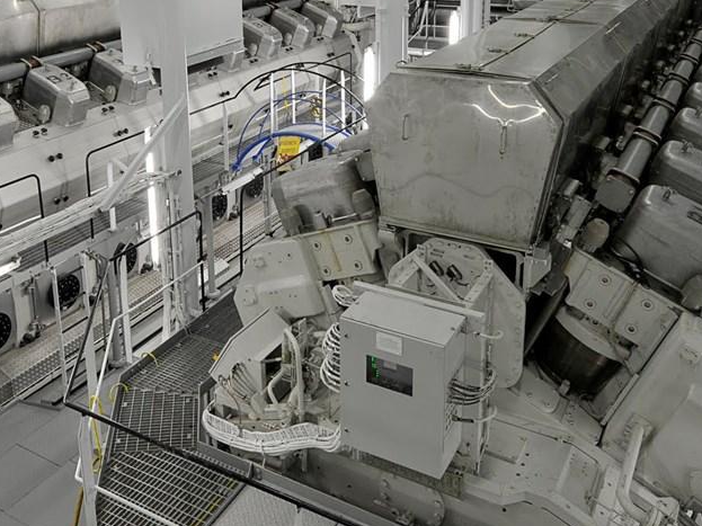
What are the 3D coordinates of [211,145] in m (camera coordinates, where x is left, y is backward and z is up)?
(1.47, -9.11, 1.23)

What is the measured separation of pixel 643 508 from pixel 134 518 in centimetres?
220

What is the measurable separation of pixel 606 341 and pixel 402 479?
1.12m

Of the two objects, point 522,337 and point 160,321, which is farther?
point 160,321

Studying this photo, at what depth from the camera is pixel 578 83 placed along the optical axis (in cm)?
415

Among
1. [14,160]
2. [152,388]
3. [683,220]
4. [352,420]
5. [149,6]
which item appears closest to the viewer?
[352,420]

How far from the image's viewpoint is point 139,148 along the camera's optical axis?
8.30 m

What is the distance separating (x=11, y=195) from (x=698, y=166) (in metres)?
5.20

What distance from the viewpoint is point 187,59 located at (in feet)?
20.9

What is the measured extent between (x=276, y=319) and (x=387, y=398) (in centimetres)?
128

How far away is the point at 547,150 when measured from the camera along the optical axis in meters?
3.53

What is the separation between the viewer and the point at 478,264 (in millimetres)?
3794

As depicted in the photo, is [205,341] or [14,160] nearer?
[205,341]

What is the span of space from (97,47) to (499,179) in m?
6.19

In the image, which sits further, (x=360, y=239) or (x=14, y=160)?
(x=14, y=160)

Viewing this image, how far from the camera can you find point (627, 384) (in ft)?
13.5

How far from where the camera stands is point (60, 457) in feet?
19.0

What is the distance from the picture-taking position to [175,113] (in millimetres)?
6195

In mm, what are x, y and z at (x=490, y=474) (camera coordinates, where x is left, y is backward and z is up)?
(-581, -3840, -888)

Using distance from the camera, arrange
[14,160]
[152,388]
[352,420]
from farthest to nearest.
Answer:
[14,160]
[152,388]
[352,420]

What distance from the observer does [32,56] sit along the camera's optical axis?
26.6ft

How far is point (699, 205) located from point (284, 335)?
6.66 feet

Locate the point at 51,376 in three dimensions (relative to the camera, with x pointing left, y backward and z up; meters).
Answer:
(2.37, -6.86, -0.90)
